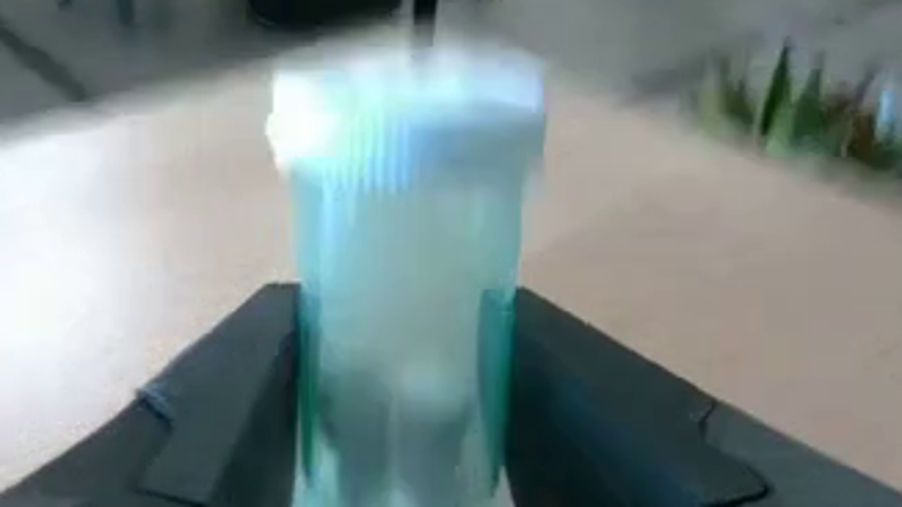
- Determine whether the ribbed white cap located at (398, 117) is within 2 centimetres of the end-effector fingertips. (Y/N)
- N.
